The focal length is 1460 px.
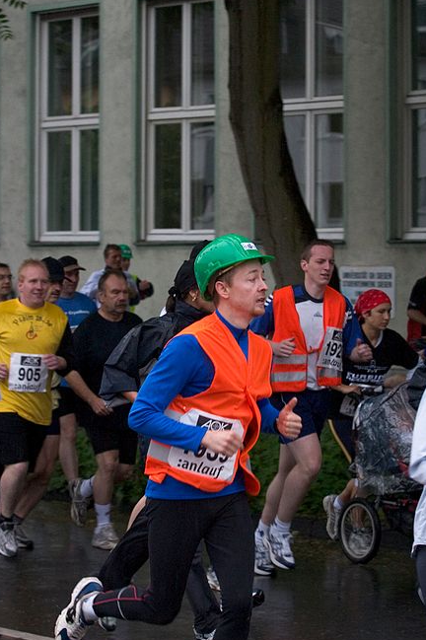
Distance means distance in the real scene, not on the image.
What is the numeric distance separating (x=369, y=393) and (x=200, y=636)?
285 centimetres

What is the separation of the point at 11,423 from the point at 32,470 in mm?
559

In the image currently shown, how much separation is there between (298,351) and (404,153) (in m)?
6.82

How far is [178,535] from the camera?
228 inches

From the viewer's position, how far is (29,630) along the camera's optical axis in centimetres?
763

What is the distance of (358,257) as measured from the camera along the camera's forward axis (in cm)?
1568

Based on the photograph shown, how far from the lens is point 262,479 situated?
11361 millimetres

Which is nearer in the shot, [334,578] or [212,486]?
[212,486]

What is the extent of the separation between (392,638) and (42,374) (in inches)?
140

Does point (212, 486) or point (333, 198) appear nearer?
point (212, 486)

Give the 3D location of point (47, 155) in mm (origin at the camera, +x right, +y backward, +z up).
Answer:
(-2156, -18987, 2150)

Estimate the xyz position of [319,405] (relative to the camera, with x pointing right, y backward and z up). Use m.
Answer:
(0.68, -9.37, -0.55)

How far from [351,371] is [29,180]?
9.80 metres

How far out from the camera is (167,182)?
17761mm

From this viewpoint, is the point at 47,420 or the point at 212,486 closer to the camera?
the point at 212,486

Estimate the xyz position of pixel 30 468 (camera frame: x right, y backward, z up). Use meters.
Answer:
(-1.31, -10.41, -1.06)

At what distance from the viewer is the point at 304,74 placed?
1638cm

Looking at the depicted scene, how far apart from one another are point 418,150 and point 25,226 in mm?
5716

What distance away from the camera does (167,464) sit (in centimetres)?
579

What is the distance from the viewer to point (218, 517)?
5.83m

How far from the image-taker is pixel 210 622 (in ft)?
23.5

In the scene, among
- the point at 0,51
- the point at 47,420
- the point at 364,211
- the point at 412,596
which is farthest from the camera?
the point at 0,51

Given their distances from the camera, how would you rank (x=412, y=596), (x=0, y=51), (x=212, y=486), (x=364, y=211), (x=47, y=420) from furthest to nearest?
(x=0, y=51) → (x=364, y=211) → (x=47, y=420) → (x=412, y=596) → (x=212, y=486)
